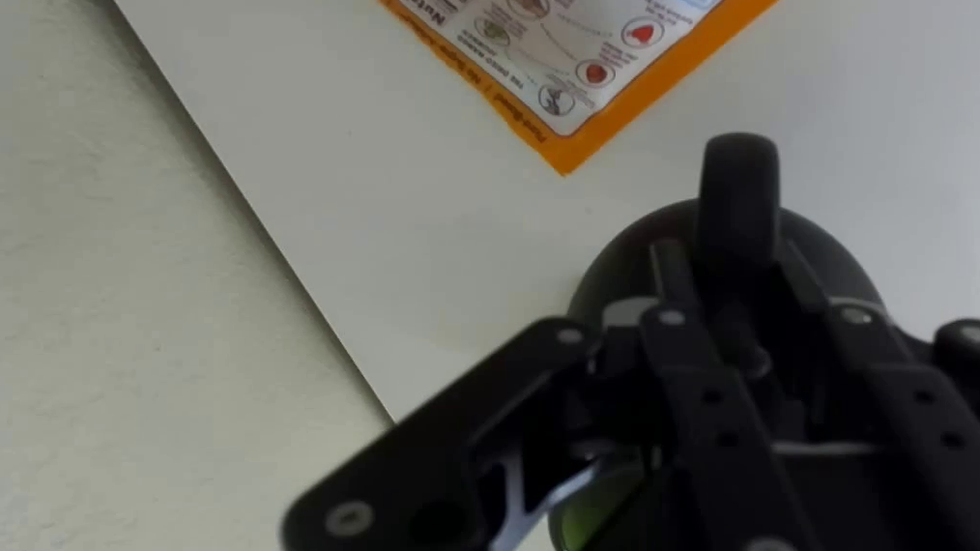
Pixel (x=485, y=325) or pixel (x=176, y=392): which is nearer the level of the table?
pixel (x=485, y=325)
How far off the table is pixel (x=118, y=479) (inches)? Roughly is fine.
5 inches
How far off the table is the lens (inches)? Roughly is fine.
10 inches
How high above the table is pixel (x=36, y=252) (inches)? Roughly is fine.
3 inches
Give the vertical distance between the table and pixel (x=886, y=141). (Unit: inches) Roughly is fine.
0 inches
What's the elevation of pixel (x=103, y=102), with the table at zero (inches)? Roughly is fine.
1 inch
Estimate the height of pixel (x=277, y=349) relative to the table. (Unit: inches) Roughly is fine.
1 inch
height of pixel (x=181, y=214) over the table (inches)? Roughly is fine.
1 inch
